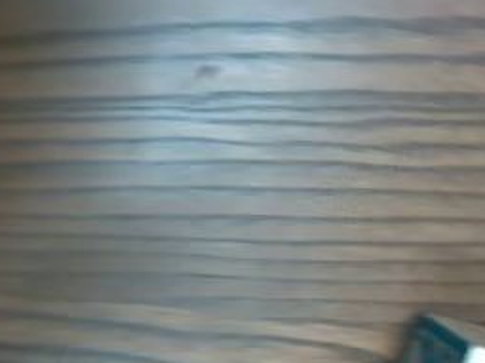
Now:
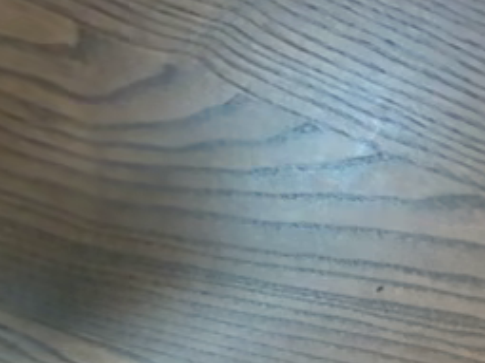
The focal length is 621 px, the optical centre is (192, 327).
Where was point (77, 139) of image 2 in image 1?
out of view
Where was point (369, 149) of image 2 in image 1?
out of view
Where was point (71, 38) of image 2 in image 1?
out of view
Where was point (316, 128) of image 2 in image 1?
out of view
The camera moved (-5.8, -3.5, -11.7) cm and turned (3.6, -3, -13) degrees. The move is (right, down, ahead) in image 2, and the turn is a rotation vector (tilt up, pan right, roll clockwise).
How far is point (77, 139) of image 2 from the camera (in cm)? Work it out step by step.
Same point in image 1: out of view, so can't triangulate
Estimated depth: about 25.3 cm
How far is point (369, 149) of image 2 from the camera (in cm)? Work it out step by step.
Same point in image 1: out of view, so can't triangulate
Estimated depth: about 26.1 cm
